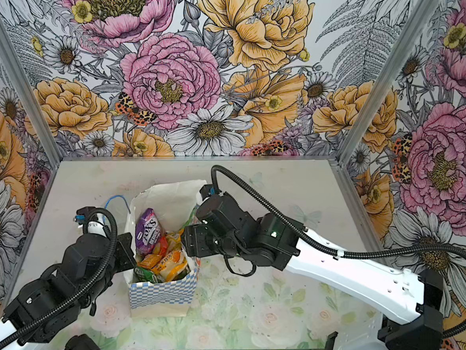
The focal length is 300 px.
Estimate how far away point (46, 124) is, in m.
1.111
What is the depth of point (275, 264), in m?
0.491
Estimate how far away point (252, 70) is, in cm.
98.5
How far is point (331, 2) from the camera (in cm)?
83.6
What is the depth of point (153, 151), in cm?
124.8
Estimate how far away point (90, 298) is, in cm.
50.1
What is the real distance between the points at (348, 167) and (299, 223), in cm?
92.5
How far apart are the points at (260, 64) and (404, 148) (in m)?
0.520
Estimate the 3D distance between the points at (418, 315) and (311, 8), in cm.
80.9
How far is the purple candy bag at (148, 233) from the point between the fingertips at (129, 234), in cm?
19.6
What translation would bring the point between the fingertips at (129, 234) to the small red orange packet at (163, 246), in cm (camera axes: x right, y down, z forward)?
6.7, 5.4, 14.5
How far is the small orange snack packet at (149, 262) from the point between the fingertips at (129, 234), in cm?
15.3
